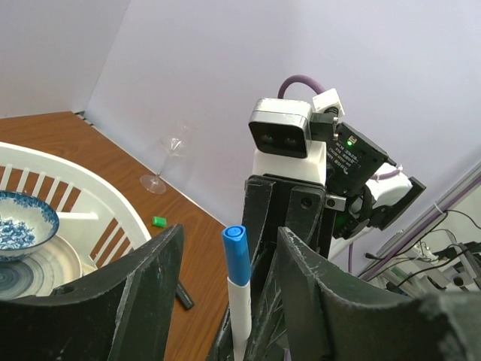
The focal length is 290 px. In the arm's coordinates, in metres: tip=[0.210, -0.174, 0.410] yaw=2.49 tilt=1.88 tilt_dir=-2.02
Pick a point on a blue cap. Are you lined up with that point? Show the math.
Blue cap: pixel (234, 236)
Spot straight below the gripper: (229, 231)
Error right in the image ~ 0.003 m
Error up in the image ~ -0.005 m
Image right, in the arm's axes = (cos(yaw), sin(yaw)) = (cos(2.49), sin(2.49)) = (-0.795, 0.606)
Image up, in the arm's axes = (-sin(yaw), cos(yaw)) = (-0.606, -0.795)
Move = error right * image right + error up * image up = 0.003 * (-0.795, 0.606) + (-0.005) * (-0.606, -0.795) = (0.001, 0.006) m
Goal = tip + move = (0.210, -0.174) + (0.001, 0.006) = (0.211, -0.168) m
Distance to move = sqrt(0.001**2 + 0.006**2) = 0.006 m
Lined up (within 0.02 m)? 0.006 < 0.02, so yes
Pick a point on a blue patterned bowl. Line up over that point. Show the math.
Blue patterned bowl: pixel (28, 221)
Spot straight below the gripper: (229, 231)
Error right in the image ~ -0.183 m
Error up in the image ~ 0.248 m
Image right, in the arm's axes = (cos(yaw), sin(yaw)) = (cos(2.49), sin(2.49)) = (-0.795, 0.606)
Image up, in the arm's axes = (-sin(yaw), cos(yaw)) = (-0.606, -0.795)
Move = error right * image right + error up * image up = -0.183 * (-0.795, 0.606) + 0.248 * (-0.606, -0.795) = (-0.005, -0.308) m
Goal = tip + move = (0.210, -0.174) + (-0.005, -0.308) = (0.205, -0.482) m
Distance to move = sqrt((-0.005)**2 + (-0.308)**2) = 0.308 m
Already lined up (within 0.02 m)? 0.308 >= 0.02, so no
